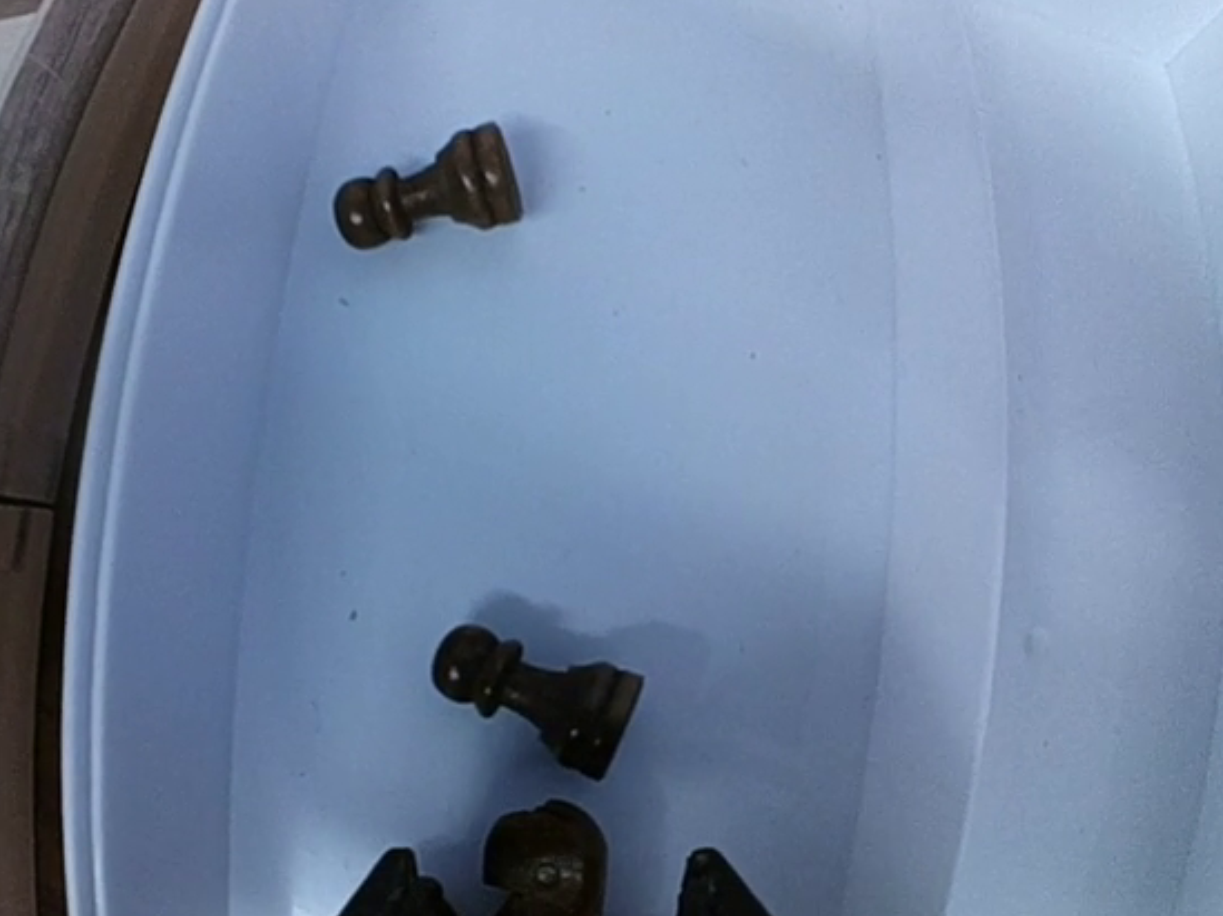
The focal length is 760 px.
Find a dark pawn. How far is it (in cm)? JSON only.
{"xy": [580, 707], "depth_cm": 9.6}
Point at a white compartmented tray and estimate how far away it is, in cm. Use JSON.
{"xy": [823, 417], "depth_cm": 10.9}
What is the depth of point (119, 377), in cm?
7.6
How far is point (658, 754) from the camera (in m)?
0.105
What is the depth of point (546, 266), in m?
0.113
